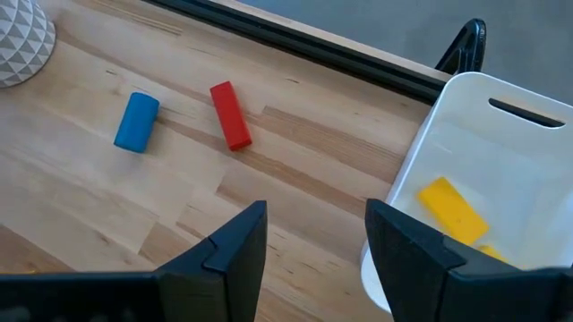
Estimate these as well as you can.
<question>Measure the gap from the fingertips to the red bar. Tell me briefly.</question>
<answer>Estimated at 23.4 cm.</answer>
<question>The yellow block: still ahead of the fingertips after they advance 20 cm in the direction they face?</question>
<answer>No.</answer>
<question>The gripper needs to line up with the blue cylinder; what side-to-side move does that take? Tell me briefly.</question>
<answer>Maybe 18.0 cm left.</answer>
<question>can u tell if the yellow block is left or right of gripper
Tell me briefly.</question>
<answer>For the yellow block, it's right.</answer>
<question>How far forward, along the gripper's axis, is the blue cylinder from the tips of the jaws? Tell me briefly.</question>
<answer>Roughly 21.7 cm ahead of the tips.</answer>
